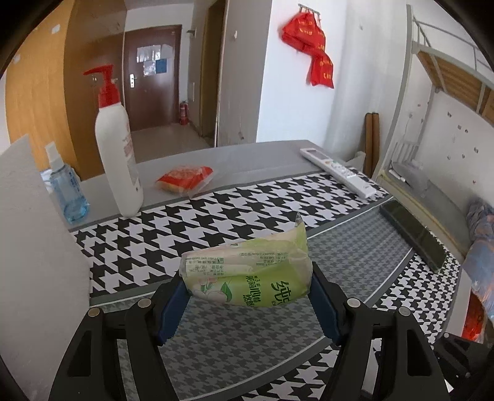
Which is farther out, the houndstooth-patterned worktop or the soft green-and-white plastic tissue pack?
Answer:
The houndstooth-patterned worktop.
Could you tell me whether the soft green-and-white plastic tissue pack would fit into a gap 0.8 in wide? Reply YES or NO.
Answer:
NO
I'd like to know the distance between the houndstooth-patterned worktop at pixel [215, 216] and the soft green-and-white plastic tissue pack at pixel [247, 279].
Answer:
Around 6.1 in, point to point.
